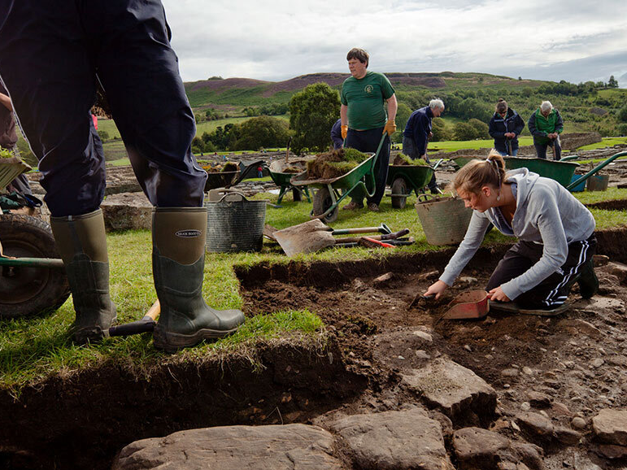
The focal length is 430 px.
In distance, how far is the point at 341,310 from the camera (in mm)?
3398

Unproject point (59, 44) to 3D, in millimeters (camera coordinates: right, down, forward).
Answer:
(-1059, -799, 1869)

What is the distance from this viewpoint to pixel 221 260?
4.43 m

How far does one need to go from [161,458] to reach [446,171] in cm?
1727

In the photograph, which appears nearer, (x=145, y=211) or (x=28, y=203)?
(x=28, y=203)

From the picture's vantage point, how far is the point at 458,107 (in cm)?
7122

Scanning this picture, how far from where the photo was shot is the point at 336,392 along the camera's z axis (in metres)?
2.32

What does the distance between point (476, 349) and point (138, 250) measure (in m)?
4.14

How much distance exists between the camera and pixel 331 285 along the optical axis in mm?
4149

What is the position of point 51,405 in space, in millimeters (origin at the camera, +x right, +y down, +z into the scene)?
(-1209, 790, 2055)

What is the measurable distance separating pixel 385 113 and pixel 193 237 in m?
6.04

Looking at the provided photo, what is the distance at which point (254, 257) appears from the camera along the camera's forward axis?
4497 mm

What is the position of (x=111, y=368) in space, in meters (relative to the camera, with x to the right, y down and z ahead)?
(-0.97, 0.64, 2.12)

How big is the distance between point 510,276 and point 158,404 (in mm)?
2639

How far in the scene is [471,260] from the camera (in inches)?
175

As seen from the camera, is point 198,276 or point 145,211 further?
point 145,211

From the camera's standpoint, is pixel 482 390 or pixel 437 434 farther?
pixel 482 390

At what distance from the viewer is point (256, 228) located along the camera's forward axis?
500 centimetres

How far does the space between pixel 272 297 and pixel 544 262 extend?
2059mm

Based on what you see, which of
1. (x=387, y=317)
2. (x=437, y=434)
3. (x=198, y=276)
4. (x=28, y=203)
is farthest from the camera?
(x=28, y=203)

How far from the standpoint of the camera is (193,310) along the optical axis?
2.17m

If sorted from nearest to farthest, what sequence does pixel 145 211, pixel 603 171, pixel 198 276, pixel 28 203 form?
pixel 198 276, pixel 28 203, pixel 145 211, pixel 603 171

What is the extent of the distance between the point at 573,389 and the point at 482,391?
0.60m
